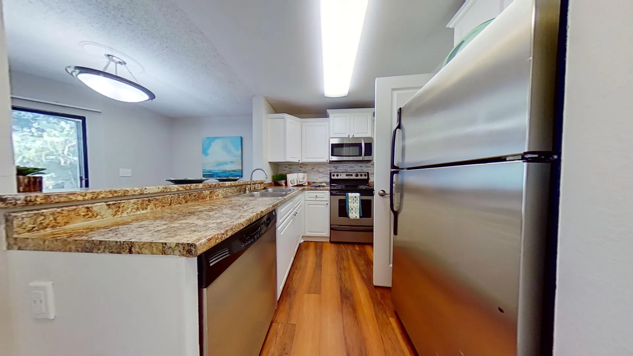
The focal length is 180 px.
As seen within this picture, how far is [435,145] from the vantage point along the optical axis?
856 mm

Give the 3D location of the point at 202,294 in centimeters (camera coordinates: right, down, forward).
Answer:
(-34, 35, 54)

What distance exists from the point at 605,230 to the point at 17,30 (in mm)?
3839

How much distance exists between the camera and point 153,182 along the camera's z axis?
12.5 ft

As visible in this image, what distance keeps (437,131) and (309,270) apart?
182 cm

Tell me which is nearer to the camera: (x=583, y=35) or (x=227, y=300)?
(x=583, y=35)

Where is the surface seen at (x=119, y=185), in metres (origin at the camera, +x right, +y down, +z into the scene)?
(-3.86, 0.14, 3.49)

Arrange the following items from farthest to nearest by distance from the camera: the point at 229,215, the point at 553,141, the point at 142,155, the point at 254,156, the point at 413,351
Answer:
the point at 142,155 → the point at 254,156 → the point at 413,351 → the point at 229,215 → the point at 553,141

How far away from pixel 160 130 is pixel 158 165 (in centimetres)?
80

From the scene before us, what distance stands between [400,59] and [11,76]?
5.59 meters

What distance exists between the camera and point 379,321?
4.26 feet

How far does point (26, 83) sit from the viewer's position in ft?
8.00

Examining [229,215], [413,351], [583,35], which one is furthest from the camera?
[413,351]

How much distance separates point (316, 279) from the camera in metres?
1.81

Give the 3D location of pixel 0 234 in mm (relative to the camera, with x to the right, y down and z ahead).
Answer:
(-931, 167, 522)

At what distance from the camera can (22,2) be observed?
1.35 m

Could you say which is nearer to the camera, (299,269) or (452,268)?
(452,268)

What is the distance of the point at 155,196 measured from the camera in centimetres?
103

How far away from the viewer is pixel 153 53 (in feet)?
6.27

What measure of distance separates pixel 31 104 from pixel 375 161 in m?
4.71

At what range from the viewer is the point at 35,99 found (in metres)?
2.47

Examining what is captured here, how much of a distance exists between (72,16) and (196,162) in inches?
119

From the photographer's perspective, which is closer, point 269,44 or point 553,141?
point 553,141
